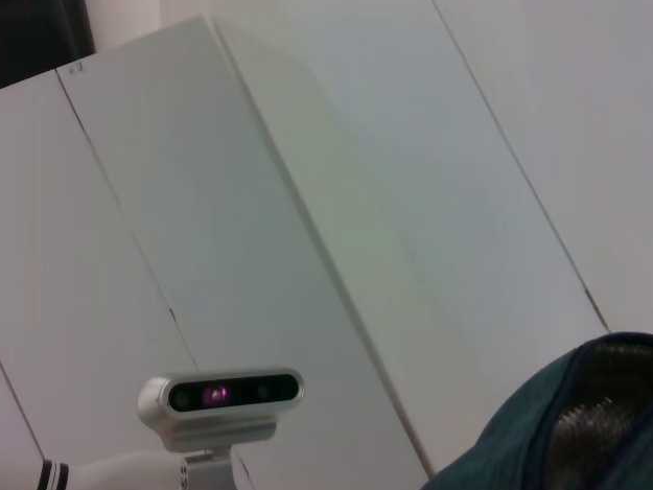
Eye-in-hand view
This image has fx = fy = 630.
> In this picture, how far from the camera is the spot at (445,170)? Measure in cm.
81.6 centimeters, roughly.
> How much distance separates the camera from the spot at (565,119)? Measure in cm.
Roughly 59.3 centimeters from the viewpoint.
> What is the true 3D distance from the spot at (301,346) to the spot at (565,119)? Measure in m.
The distance is about 0.969 meters.
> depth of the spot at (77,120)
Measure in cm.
Close to 148.6 centimeters.
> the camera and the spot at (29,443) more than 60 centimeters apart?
Yes
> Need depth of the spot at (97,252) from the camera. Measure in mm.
1443 millimeters or so.
